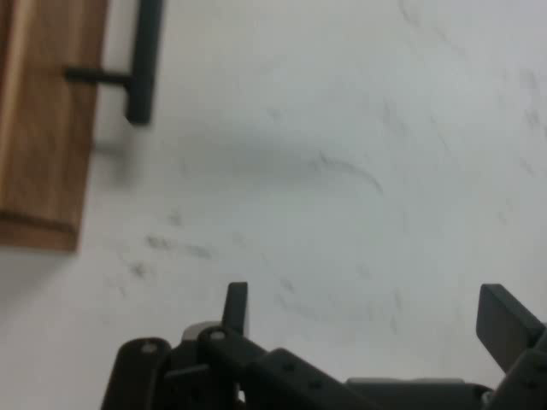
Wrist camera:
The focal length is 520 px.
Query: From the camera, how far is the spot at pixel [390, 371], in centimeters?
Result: 36.8cm
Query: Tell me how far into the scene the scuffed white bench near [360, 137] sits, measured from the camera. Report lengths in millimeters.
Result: 388mm
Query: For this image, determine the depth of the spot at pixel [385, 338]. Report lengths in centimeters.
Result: 37.0cm
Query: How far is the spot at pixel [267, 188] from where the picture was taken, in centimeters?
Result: 38.2cm
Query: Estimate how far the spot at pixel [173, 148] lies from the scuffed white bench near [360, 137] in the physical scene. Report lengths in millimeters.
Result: 140mm
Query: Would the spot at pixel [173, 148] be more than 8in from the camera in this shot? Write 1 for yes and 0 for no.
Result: 1
